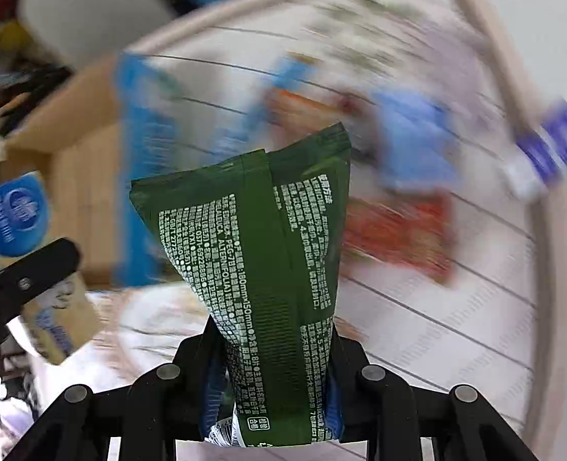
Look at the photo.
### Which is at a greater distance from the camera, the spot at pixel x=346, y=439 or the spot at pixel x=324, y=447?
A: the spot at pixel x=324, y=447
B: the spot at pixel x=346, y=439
A

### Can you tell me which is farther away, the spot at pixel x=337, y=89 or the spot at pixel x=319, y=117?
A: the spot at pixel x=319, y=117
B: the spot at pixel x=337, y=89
B

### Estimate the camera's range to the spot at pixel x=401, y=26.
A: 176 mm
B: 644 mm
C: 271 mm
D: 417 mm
C

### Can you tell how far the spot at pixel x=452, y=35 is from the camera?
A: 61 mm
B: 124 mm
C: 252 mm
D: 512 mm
C

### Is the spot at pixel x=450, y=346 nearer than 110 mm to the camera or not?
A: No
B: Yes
A

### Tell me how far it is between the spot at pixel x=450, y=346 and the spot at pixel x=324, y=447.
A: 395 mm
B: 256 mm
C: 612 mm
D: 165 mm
D

